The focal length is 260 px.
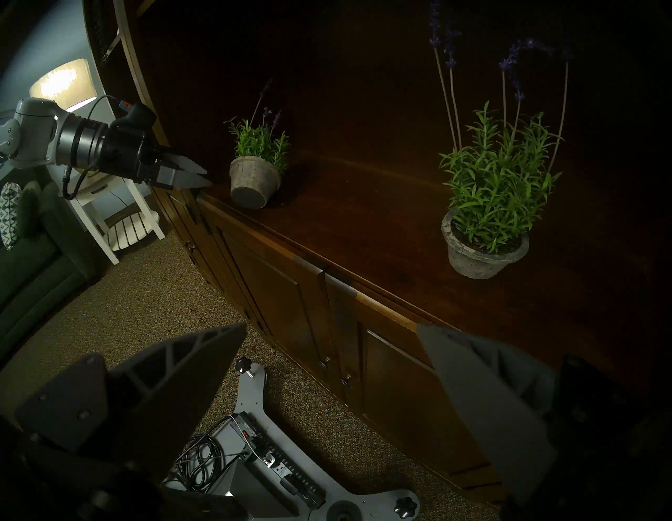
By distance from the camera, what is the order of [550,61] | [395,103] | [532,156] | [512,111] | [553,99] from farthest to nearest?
[395,103]
[512,111]
[553,99]
[550,61]
[532,156]

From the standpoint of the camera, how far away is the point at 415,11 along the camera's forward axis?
312 mm

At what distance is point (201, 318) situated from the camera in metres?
1.24

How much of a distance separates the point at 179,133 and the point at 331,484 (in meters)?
0.99

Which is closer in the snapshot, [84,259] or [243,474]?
[243,474]

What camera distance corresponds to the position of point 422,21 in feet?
1.04

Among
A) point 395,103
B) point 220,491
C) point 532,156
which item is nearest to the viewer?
point 532,156

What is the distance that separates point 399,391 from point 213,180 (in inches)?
23.89

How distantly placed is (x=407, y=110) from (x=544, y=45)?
0.30 metres

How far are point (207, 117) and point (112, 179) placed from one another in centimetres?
144.7

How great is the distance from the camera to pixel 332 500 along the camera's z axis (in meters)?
0.62

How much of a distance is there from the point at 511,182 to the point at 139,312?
1.71m

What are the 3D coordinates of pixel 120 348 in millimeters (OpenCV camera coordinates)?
(-1092, 463, 1153)

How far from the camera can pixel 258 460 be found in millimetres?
681

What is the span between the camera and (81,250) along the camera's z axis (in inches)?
56.61

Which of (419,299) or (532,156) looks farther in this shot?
(419,299)

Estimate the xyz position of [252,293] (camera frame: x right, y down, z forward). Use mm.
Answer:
(-227, 100, 727)

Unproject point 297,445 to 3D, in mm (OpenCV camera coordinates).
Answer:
(-117, 646, 817)

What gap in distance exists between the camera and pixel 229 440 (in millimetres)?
754

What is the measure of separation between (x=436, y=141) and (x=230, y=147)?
47.4cm

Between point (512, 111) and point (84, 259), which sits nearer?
point (512, 111)

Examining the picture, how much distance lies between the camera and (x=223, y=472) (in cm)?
64.4

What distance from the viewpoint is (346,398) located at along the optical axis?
71.7 cm
